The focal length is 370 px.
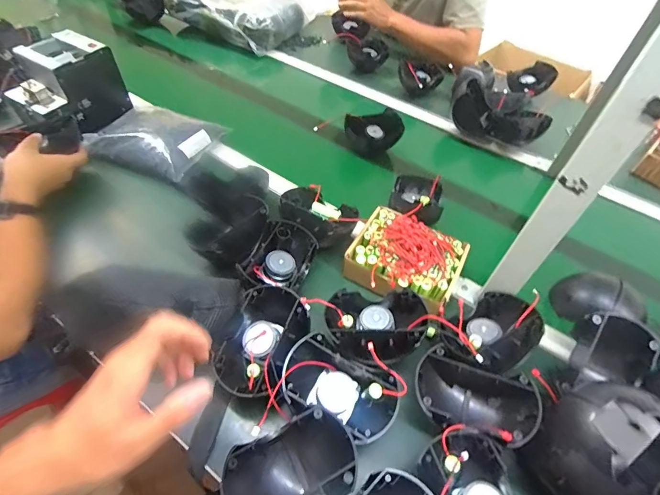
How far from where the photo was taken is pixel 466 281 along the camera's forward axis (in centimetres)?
62.0

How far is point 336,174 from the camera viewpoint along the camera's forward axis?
3.017ft

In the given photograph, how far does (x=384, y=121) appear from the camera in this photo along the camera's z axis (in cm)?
82.0

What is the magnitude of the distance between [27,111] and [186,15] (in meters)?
0.63

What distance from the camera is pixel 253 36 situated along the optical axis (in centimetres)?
111.5

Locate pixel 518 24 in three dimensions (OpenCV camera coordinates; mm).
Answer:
(1062, -1256, 2103)

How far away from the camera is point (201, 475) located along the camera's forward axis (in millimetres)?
434

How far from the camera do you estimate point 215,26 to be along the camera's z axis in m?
1.16

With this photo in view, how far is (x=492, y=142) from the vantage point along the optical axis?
90.7 cm

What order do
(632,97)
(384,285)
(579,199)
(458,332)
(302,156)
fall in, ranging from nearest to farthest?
(632,97), (579,199), (458,332), (384,285), (302,156)

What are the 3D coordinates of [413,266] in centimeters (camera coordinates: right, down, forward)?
(12.2, 2.8, 54.8)

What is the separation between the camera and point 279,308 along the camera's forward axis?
54.6 cm

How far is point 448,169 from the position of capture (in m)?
1.01

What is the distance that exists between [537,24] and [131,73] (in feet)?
6.86

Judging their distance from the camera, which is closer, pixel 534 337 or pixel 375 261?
pixel 534 337

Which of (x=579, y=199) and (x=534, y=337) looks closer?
(x=579, y=199)

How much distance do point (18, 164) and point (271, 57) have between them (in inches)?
30.63

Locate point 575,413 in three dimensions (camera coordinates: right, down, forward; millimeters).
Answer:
(266, 180, 406)

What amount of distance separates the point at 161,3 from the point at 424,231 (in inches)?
49.57

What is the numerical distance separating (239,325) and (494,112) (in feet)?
2.49

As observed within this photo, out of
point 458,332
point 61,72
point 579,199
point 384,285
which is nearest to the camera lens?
point 579,199

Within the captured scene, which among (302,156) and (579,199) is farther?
(302,156)

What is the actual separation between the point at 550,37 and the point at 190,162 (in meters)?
2.28
